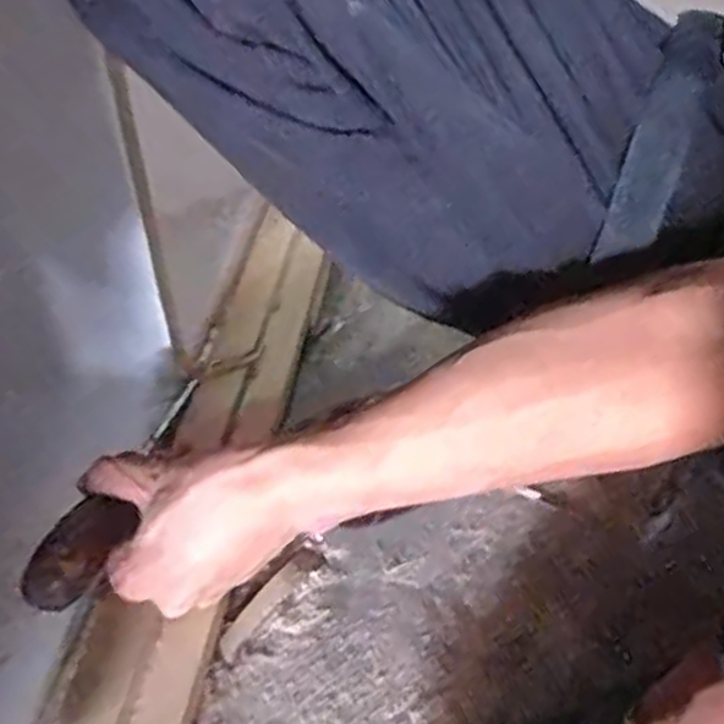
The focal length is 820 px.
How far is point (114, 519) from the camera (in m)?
0.449
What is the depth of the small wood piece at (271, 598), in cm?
47.7
